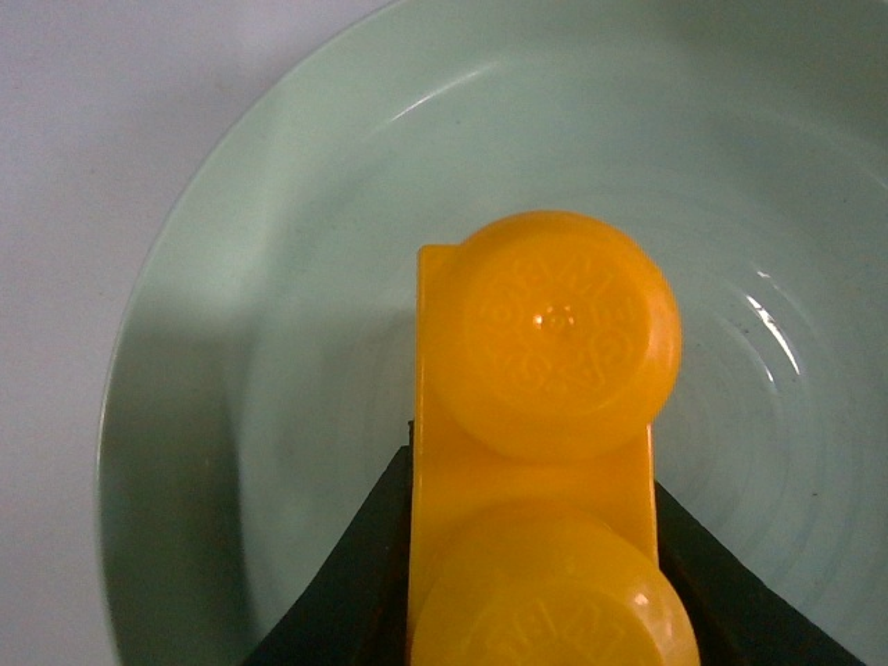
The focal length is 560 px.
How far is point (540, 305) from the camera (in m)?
0.062
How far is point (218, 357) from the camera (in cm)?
10.5
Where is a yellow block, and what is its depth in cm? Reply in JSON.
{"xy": [548, 459], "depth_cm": 6.6}
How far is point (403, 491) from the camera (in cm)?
7.7
